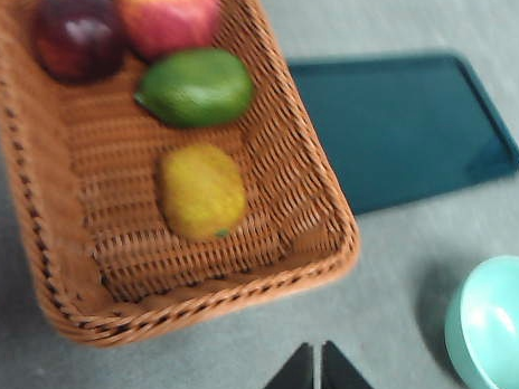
I need to move sideways to line up with the dark plum, and the move is 6 inches to the left.
In gripper coordinates, the offset from the fingertips to the red apple is 4 inches to the left, 4 inches up and 11 inches forward.
The off-center distance of the green fruit at [195, 87] from the gripper centerline is 3 inches to the left.
In the gripper's camera frame, the direction toward the dark plum is up.
Relative to the gripper, the yellow fruit at [200, 190] is on the left.
The plate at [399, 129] is located 16 inches from the end effector's fingertips.
The gripper, to aim squarely at the green fruit at [195, 87], must move in the image up.
